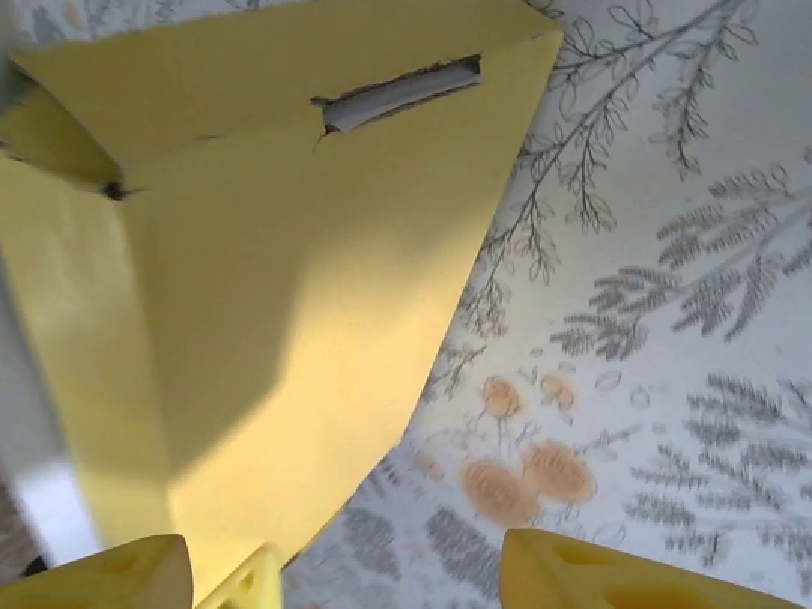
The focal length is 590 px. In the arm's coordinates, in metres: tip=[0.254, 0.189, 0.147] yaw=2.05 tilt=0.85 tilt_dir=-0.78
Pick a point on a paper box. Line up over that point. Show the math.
Paper box: at (239, 203)
Where the gripper would land: (685, 260)
Error right in the picture ≈ -0.042 m
Error up in the picture ≈ 0.042 m
Picture right, in the arm's axes = (cos(yaw), sin(yaw)) = (cos(2.05), sin(2.05)) = (-0.461, 0.887)
Picture up, in the arm's axes = (-sin(yaw), cos(yaw)) = (-0.887, -0.461)
Move = error right × picture right + error up × picture up = -0.042 × (-0.461, 0.887) + 0.042 × (-0.887, -0.461) = (-0.018, -0.057) m
Goal = tip + move = (0.254, 0.189) + (-0.018, -0.057) = (0.236, 0.132) m
Length of the move = √((-0.018)² + (-0.057)²) = 0.060 m
Lined up to begin with (within 0.02 m)? 0.060 ≥ 0.02, so no
